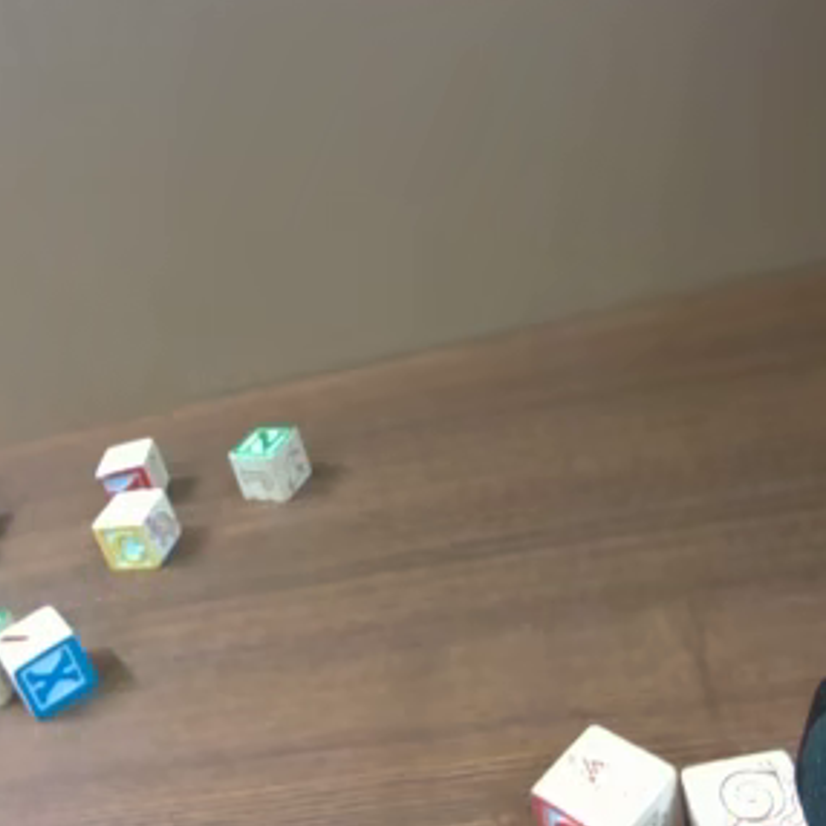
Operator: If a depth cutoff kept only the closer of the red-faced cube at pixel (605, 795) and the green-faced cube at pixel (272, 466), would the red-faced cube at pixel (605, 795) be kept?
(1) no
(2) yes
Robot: 2
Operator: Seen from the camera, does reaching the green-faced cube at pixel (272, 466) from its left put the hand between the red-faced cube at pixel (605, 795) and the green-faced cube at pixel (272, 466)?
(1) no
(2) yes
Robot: 1
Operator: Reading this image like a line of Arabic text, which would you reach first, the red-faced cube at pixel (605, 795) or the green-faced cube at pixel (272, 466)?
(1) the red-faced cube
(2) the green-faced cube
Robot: 1
